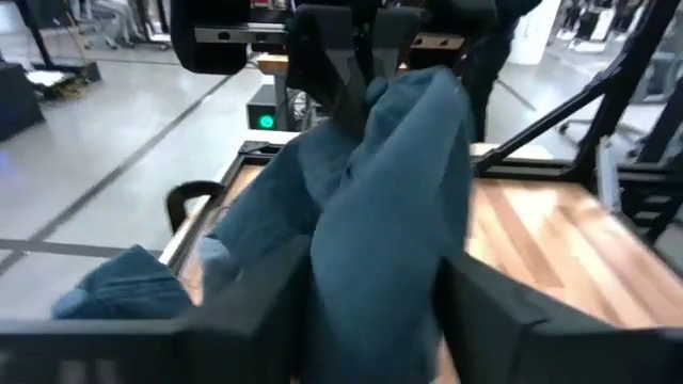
Distance of the hat at (372,266) from the lens?
Answer: 0.09 m
Estimate the extra distance from the camera to pixel (111,53) compared with pixel (537,234).
Answer: 4.52 m
what is distance of pixel (65,67) to the camera
Answer: 3.76 m
what is distance of pixel (137,150) to the camera
Answer: 2.70 m
